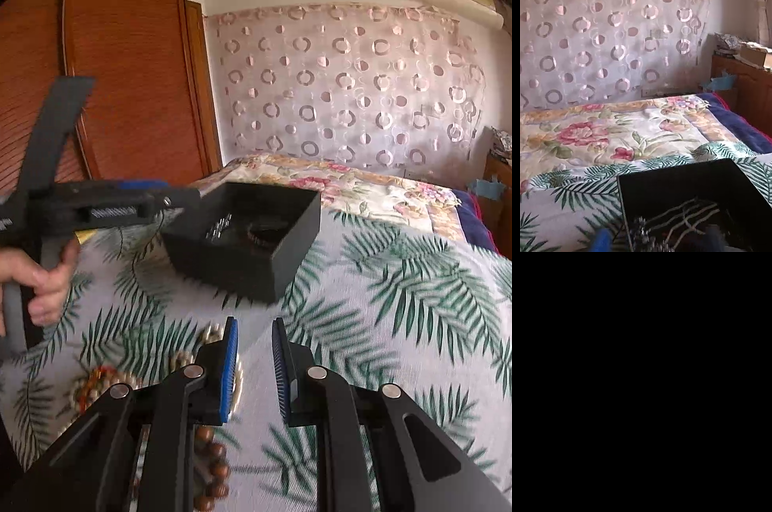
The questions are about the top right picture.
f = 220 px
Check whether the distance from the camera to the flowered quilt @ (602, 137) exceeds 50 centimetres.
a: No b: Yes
b
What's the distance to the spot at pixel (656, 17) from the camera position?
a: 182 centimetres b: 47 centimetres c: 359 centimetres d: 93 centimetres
a
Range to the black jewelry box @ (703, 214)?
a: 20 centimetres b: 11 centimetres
a
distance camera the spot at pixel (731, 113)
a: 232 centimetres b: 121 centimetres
b
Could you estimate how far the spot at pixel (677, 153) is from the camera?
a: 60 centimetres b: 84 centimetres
b
